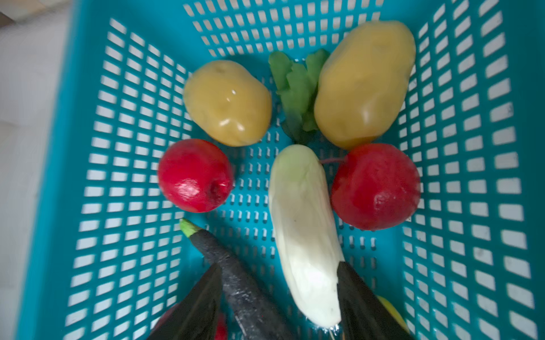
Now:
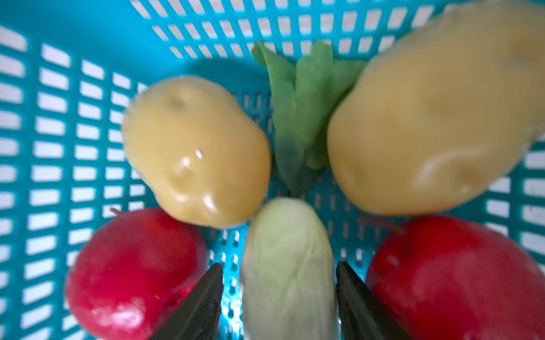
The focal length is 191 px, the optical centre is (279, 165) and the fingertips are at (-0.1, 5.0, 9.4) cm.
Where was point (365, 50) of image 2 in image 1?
[324, 43]
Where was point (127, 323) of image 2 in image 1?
[190, 193]
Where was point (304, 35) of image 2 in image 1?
[289, 36]
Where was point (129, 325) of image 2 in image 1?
[191, 194]
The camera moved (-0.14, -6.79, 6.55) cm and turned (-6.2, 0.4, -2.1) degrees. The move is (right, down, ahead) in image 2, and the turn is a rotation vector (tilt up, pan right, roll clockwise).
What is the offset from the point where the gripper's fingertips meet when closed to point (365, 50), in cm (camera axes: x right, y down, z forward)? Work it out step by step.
In image 1: (324, 43)
Lens distortion: small, but non-square pixels can throw off triangulation
Estimated depth ≈ 10.7 cm
Right of the camera ≈ 4.8 cm
Down from the camera ≈ -6.0 cm
Offset = (right, down, depth) - fingertips = (4.8, -6.0, 10.7) - (-0.1, 5.0, 9.4) = (4.9, -11.0, 1.3) cm
Would closing now pinch that exact spot? no
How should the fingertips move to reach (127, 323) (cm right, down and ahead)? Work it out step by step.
In image 1: (190, 193)
Lens distortion: small
Corrected for the turn = (190, 193) rotated by (6.2, -0.4, 2.1) degrees = (189, 169)
Disparity in y = 169 - 323 = -154 px
Pixels from centre = 169 - 165 = 4 px
Depth = (focal length * move down - pixels from centre * move ahead) / disparity = (191 * (-6.79) - 4 * 6.55) / (-154) = (-1296.89 - 26.2) / (-154) = -1323.09 / (-154) = 8.6 cm
Right of the camera ≈ -6.9 cm
Down from the camera ≈ 6.7 cm
Offset = (right, down, depth) - fingertips = (-6.9, 6.7, 8.6) - (-0.1, 5.0, 9.4) = (-6.8, 1.7, -0.8) cm
Would closing now pinch that exact spot? no
